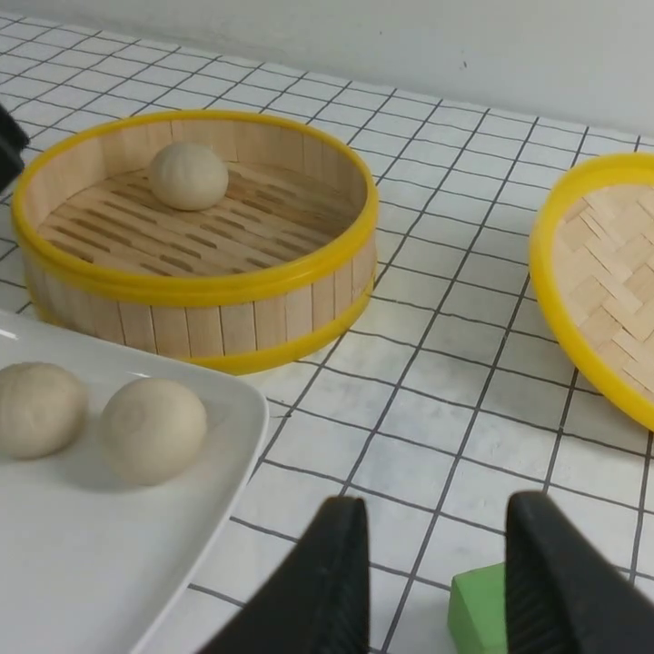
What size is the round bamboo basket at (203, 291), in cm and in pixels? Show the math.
Actual size ~ 20.4 cm
Edge pixels: (16, 235), (375, 247)
Size in the image = sqrt((375 - 16)**2 + (247 - 235)**2) = 359 px
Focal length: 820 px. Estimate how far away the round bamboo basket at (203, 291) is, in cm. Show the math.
Distance from the camera = focal length * actual size / size in the image = 820 * 20.4 / 359 = 46.6 cm
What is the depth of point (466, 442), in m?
0.445
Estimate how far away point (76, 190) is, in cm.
54.6
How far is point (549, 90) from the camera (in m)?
0.753
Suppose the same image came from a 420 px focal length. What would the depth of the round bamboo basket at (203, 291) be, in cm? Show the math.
Distance from the camera = focal length * actual size / size in the image = 420 * 20.4 / 359 = 23.9 cm
